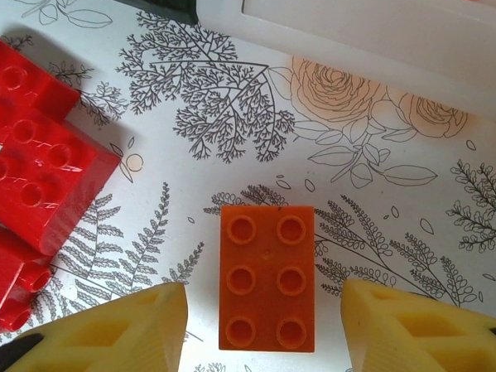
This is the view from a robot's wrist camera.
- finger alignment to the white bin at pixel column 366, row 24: Right: 30 mm and up: 71 mm
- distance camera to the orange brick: 103 mm
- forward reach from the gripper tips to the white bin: 34 mm
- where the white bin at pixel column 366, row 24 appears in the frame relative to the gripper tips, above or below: Above
